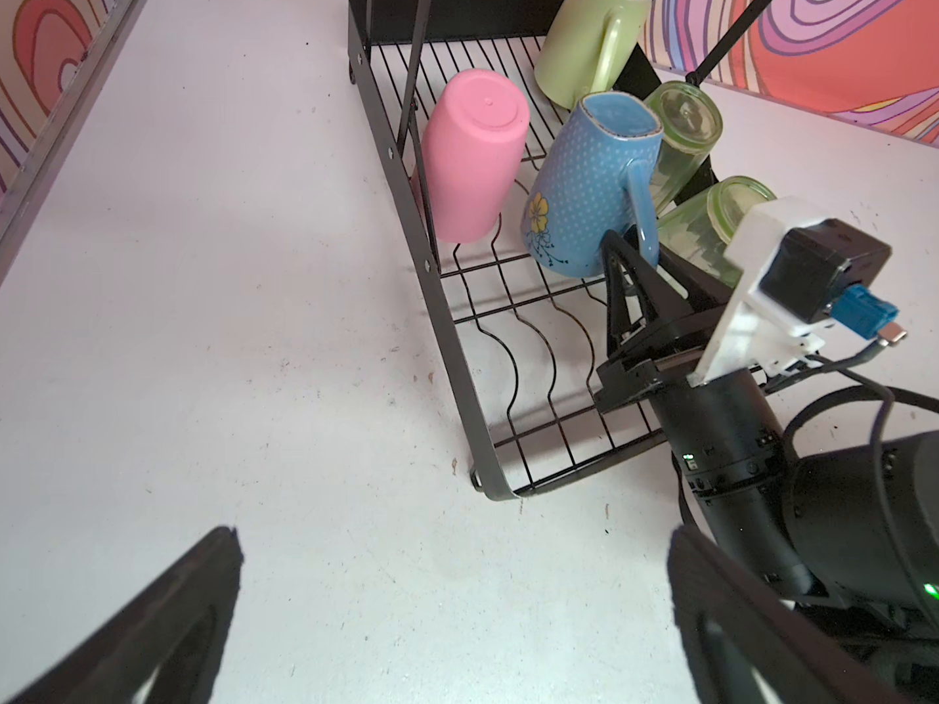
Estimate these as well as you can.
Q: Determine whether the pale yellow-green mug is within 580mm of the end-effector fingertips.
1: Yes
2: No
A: 1
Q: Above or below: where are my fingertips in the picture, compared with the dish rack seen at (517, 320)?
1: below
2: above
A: 1
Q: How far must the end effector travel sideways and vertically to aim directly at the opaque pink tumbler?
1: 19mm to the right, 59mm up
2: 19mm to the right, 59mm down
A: 1
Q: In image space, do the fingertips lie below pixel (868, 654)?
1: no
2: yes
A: 1
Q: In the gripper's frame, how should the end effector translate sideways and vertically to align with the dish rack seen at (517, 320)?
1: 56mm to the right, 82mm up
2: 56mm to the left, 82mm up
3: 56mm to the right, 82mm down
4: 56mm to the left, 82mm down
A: 3
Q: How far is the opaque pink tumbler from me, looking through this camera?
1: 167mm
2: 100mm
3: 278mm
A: 3
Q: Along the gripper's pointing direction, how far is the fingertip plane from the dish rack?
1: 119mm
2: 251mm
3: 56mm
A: 2
